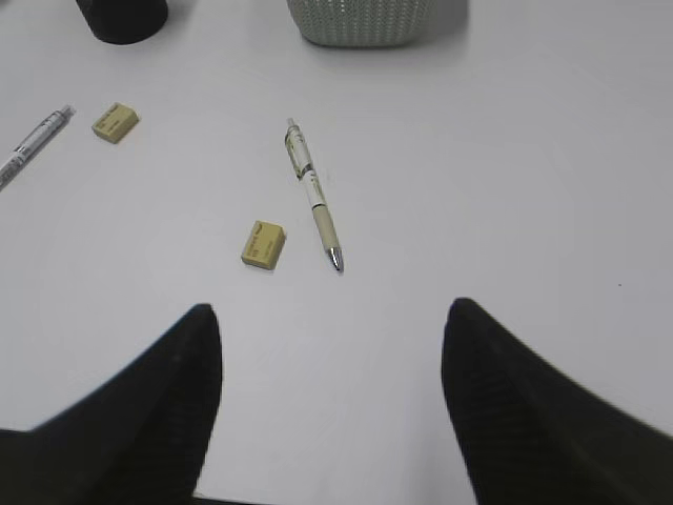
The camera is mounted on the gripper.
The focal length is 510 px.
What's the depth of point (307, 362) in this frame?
339 millimetres
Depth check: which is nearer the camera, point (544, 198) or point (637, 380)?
point (637, 380)
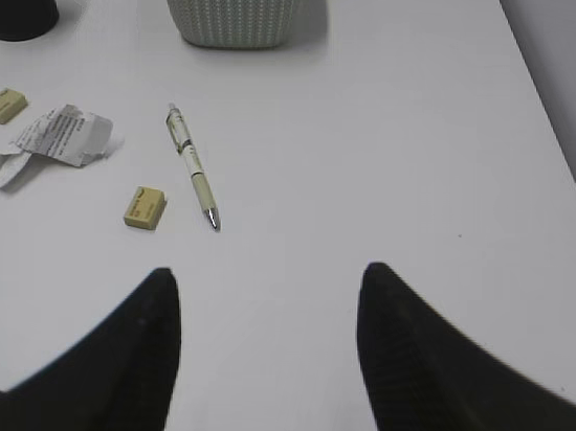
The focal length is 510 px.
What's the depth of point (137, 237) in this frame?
396 millimetres
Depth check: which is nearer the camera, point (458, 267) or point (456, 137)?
point (458, 267)
